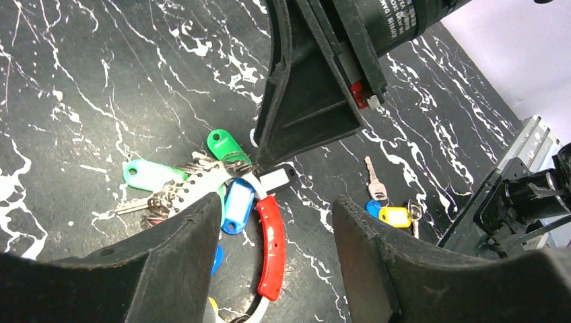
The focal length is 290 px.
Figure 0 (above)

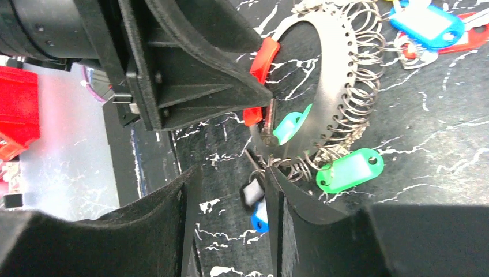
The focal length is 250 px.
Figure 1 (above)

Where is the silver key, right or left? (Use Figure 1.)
right

